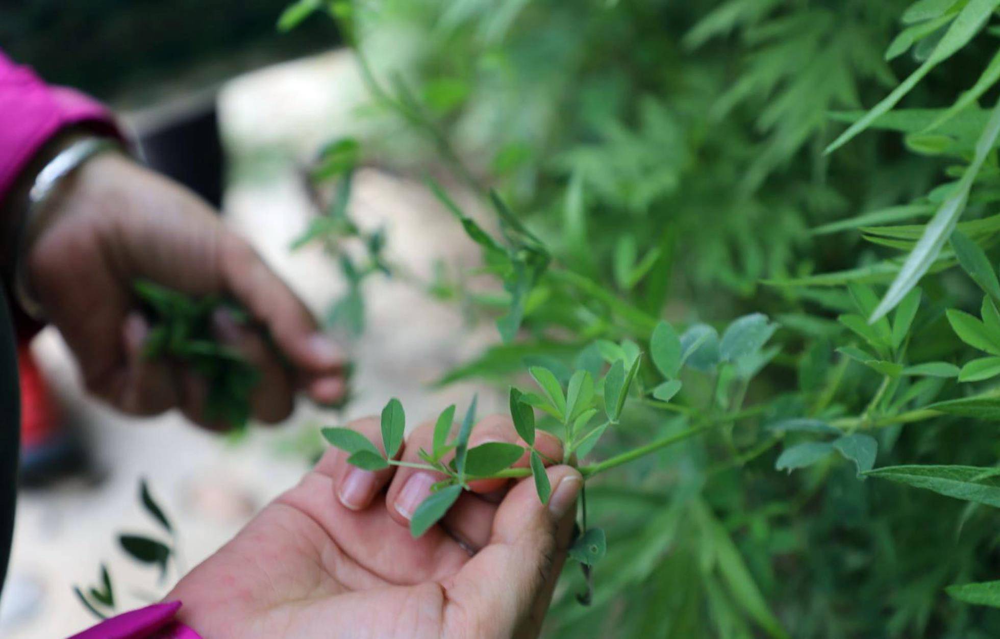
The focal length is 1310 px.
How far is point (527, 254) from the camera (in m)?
0.35
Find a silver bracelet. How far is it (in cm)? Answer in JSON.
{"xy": [36, 203], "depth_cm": 45.9}
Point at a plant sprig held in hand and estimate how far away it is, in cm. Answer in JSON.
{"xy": [199, 348], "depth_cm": 44.8}
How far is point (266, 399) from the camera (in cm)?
49.2
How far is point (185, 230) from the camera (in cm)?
47.9
